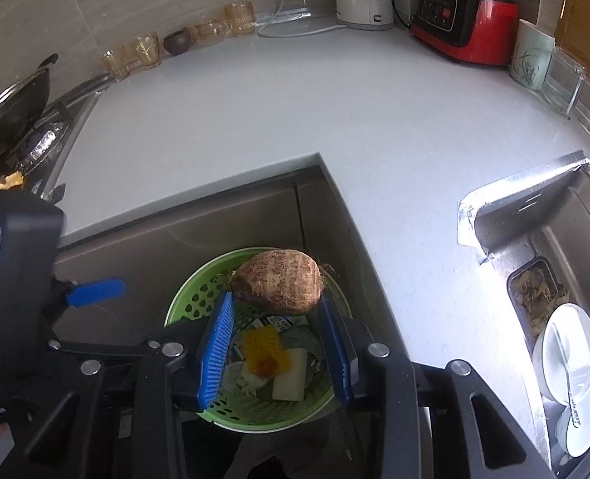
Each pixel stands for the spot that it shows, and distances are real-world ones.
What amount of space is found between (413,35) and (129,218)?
2.297ft

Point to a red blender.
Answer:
(466,16)

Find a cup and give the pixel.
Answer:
(529, 56)

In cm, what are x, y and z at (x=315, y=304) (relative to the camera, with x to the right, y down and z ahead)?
(0.8, 2.6, 11.0)

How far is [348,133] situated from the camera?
0.31m

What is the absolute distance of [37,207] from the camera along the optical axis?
0.07m

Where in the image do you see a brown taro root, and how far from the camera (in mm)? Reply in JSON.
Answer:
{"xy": [280, 281], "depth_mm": 108}

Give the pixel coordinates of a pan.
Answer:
[12, 111]

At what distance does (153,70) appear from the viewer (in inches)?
21.03

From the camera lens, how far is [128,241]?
33.7cm

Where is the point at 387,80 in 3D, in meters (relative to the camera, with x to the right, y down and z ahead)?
(0.150, -0.244, 0.369)

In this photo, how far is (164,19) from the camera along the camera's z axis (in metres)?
0.50

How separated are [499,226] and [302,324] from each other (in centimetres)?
43.3

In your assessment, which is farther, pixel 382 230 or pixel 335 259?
pixel 335 259

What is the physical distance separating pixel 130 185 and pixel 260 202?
16.9 centimetres

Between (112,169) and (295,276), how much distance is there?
36.2 cm

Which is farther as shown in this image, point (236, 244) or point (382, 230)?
point (236, 244)

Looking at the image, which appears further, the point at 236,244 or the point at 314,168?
the point at 236,244

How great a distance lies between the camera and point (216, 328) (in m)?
0.09

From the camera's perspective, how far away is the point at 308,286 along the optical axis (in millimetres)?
109

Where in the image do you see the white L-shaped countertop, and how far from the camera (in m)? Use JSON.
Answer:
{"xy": [275, 111], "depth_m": 0.345}

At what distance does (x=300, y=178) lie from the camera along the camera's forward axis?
329mm
